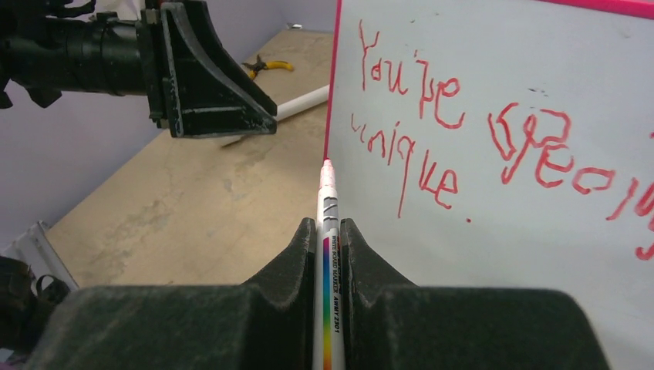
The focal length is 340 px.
Q: Find the depth of the white dry-erase marker at 327,202. Measure in millimeters. No need to be exact.
A: Around 148 mm.
Q: Find the depth of the spot at pixel 29,145. Measure in millimeters. No need to be exact.
A: Around 589 mm.
Q: Find the depth of the spot at pixel 177,293. Measure in millimeters. No need to be exact.
A: Around 33 mm.
Q: Find the depth of the spot at pixel 592,277. Measure in millimeters. No need to be exact.
A: Around 174 mm.
